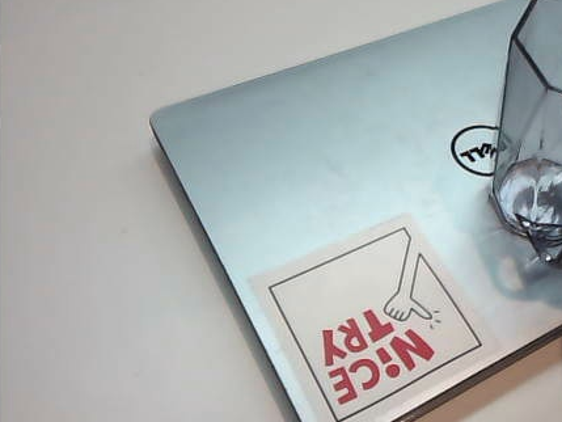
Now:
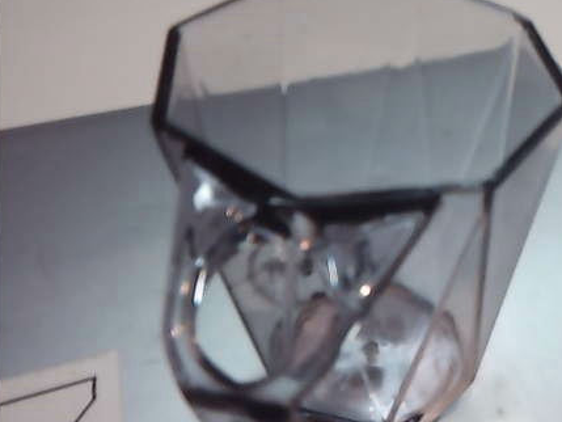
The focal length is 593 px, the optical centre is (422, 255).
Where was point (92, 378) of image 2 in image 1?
[403, 228]
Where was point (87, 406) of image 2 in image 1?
[408, 242]
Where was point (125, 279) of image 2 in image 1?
[388, 172]
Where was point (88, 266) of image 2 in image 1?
[362, 167]
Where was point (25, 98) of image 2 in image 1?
[216, 52]
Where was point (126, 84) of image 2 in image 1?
[284, 34]
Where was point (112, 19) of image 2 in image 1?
out of view
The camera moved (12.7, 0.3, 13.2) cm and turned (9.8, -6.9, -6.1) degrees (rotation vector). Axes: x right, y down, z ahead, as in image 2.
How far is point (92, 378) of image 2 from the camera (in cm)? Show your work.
Same point in image 1: (403, 228)
Lens distortion: small
Corrected for the turn = (403, 228) rotated by (-9.8, 6.9, 6.1) degrees = (472, 332)
Disparity in x = 472 - 92 = 380 px
Pixels from centre = 472 - 422 = 50 px
Depth = (focal length · move right - pixels from centre · move ahead) / disparity = (593 · 12.7 - 50 · 13.2) / 380 = (7531.1 - 660) / 380 = 6871.1 / 380 = 18.1 cm
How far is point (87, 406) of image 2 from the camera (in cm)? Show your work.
Same point in image 1: (408, 242)
Lens distortion: small
Corrected for the turn = (408, 242) rotated by (-9.8, 6.9, 6.1) degrees = (476, 347)
Disparity in x = 476 - 87 = 389 px
Pixels from centre = 476 - 422 = 54 px
Depth = (focal length · move right - pixels from centre · move ahead) / disparity = (593 · 12.7 - 54 · 13.2) / 389 = (7531.1 - 712.8) / 389 = 6818.3 / 389 = 17.5 cm
